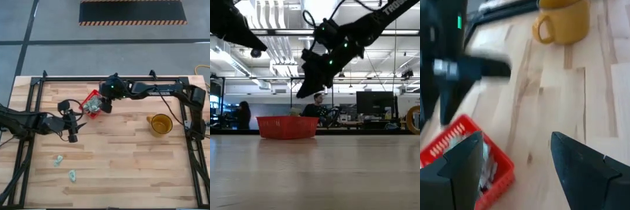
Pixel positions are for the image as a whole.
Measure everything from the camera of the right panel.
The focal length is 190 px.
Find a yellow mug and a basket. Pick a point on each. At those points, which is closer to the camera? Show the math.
Yellow mug: at (563, 21), depth: about 39.3 cm
Basket: at (500, 181), depth: about 24.3 cm
Compare the depths: 24.3 < 39.3
Closer to the camera: basket
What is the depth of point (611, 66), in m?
0.351
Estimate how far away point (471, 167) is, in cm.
7.7
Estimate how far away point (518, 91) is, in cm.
40.5
